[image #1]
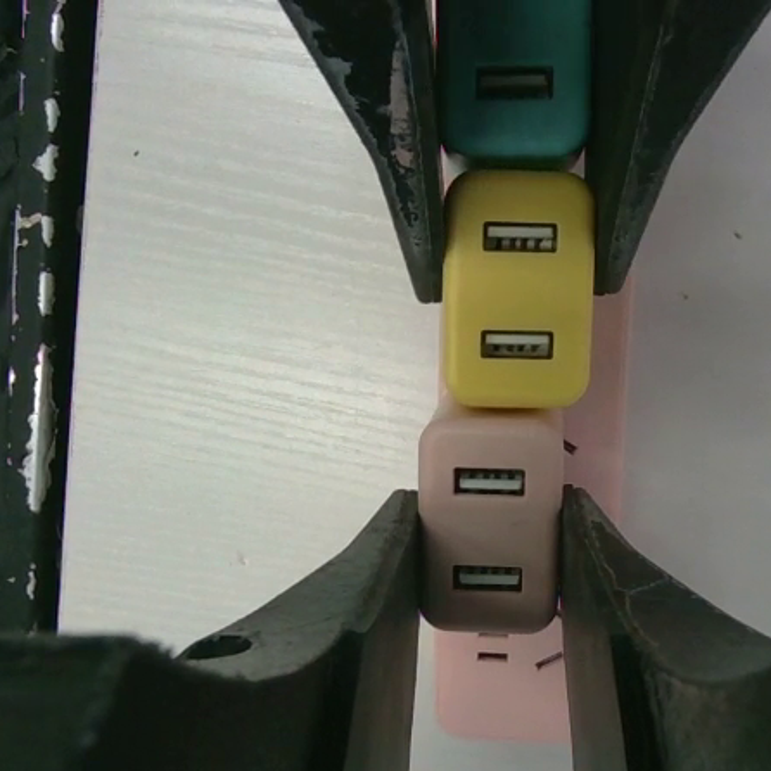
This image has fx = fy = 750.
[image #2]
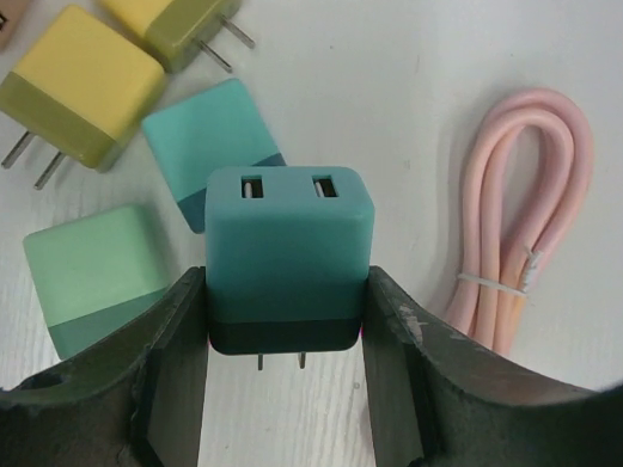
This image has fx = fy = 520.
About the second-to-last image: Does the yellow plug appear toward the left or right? Right.
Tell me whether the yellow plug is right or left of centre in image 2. Left.
